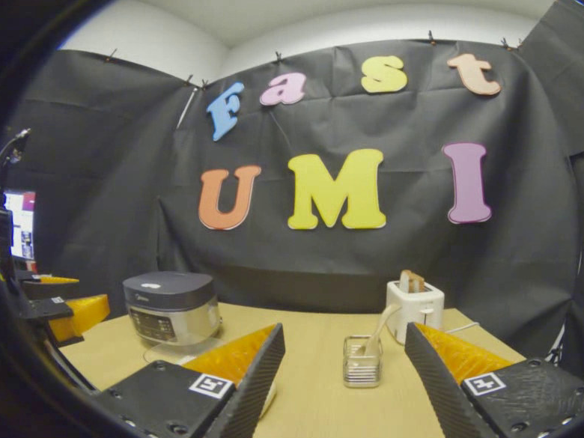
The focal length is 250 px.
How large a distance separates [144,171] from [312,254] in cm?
102.2

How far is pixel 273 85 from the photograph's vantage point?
1.086m

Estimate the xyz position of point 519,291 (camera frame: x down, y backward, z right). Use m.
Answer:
(0.264, -0.521, 0.745)

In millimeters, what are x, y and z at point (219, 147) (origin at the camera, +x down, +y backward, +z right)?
(-406, -1152, -374)

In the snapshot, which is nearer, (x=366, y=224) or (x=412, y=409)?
(x=412, y=409)

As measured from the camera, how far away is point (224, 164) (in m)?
1.111

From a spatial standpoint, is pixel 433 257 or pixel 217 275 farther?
pixel 217 275

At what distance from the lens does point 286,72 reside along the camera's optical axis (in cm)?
107.5

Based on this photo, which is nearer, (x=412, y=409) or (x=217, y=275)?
(x=412, y=409)

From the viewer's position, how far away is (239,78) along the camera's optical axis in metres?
1.217

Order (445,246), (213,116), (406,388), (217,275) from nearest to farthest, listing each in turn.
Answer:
(406,388), (445,246), (217,275), (213,116)

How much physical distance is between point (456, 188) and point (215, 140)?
1.111 metres

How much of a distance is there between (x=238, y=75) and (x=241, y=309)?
1.414 metres

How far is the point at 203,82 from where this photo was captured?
138.9cm

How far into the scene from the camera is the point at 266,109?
1.064 m

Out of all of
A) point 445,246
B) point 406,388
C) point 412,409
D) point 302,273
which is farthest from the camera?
point 302,273

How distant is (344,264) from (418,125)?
0.635 meters

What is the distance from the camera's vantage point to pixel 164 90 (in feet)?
3.912

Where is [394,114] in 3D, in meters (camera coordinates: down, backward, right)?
(-0.461, -0.806, 0.365)

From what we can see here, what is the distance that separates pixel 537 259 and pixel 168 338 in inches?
43.98

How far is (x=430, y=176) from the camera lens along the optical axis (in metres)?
0.713

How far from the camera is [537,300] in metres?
0.469

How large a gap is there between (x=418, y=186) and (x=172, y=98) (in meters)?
1.508
